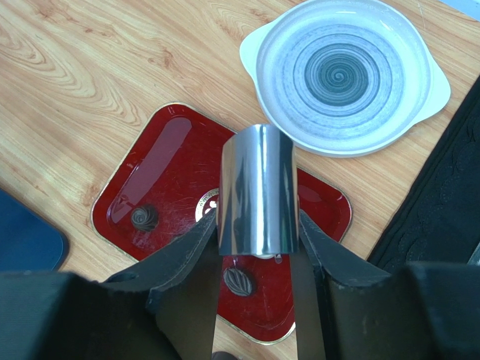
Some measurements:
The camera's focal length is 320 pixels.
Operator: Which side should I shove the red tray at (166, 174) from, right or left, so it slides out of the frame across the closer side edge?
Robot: Right.
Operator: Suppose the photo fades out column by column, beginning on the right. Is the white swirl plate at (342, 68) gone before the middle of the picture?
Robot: Yes.
